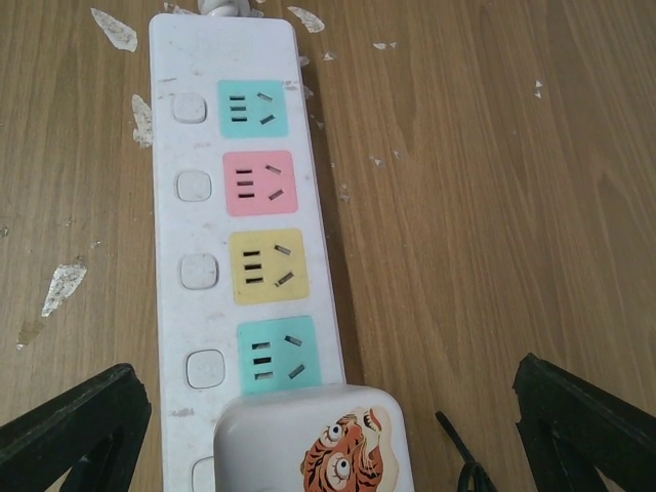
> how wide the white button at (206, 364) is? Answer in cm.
around 1.5 centimeters
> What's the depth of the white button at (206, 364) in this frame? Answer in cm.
around 16.6 centimeters
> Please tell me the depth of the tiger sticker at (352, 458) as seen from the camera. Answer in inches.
around 4.5 inches
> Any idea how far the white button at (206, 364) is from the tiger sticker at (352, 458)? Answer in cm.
around 7.9 centimeters
